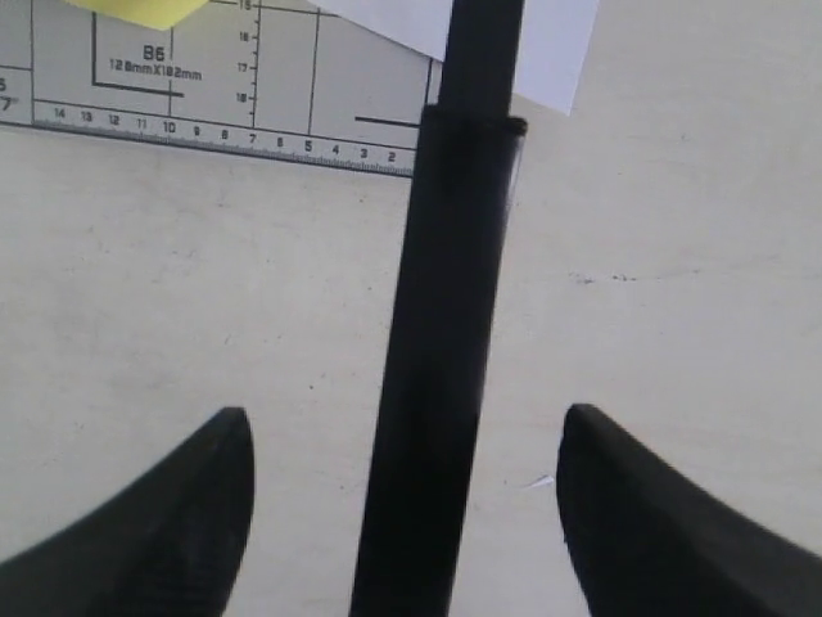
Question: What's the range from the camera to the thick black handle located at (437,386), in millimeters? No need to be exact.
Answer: 108

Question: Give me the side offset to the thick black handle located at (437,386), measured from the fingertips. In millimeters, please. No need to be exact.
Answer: right by 5

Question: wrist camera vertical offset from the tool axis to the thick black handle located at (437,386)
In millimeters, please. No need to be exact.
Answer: up by 18

